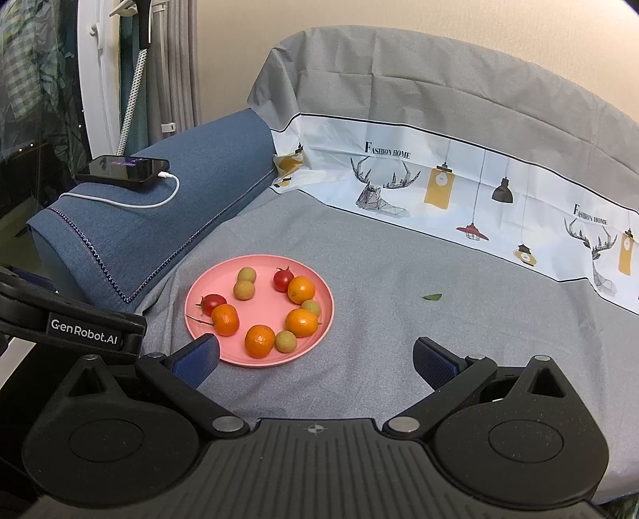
In this image, is the orange seen at 260,337 narrower than 2 centimeters?
=> No
Can you tell me whether the green fruit seen at 284,339 or the pink plate seen at 269,307 is closer to the camera?
=> The green fruit
I want to know how far the phone seen at 125,172 is from the camera. In cm, please. A rough figure will do.
=> Around 35 centimeters
Compute the norm of the vector from the pink plate seen at 269,307 to the orange seen at 260,337. In cm, please. A rough figure will do.
=> Around 8 centimeters
